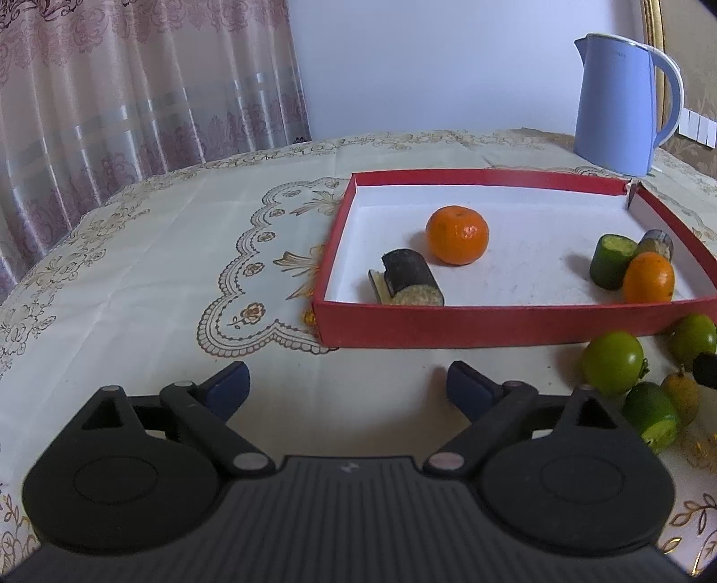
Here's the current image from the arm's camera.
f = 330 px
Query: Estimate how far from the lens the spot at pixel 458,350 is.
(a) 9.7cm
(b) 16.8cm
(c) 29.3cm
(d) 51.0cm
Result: (b)
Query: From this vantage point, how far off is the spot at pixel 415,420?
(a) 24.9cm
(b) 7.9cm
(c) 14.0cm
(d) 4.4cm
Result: (c)
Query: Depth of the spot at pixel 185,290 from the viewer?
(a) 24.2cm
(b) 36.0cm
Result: (a)
